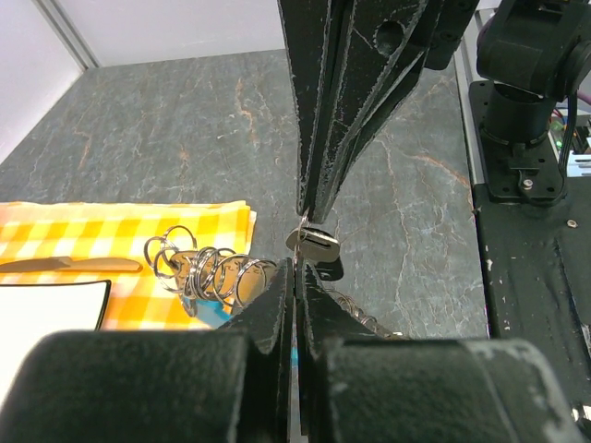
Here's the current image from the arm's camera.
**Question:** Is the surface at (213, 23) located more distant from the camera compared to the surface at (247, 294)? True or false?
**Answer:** true

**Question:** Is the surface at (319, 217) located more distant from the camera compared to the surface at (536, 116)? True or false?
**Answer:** false

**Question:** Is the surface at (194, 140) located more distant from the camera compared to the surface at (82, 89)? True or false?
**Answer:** false

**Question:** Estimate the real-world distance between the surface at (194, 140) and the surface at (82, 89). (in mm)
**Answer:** 342 millimetres

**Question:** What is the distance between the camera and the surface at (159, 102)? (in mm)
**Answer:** 601 millimetres

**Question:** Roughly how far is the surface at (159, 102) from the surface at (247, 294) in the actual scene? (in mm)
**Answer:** 544 millimetres

